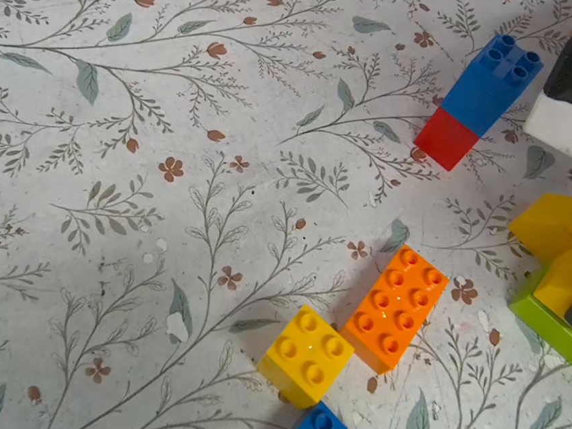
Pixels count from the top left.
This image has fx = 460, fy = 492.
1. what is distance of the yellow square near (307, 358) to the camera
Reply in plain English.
Seen from the camera, the yellow square near (307, 358) lies at a depth of 21.5 centimeters.
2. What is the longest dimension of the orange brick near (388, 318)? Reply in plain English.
At its longest, the orange brick near (388, 318) measures roughly 6.3 centimeters.
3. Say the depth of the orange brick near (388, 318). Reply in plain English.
Measured from the camera, the orange brick near (388, 318) is 24.6 centimeters away.
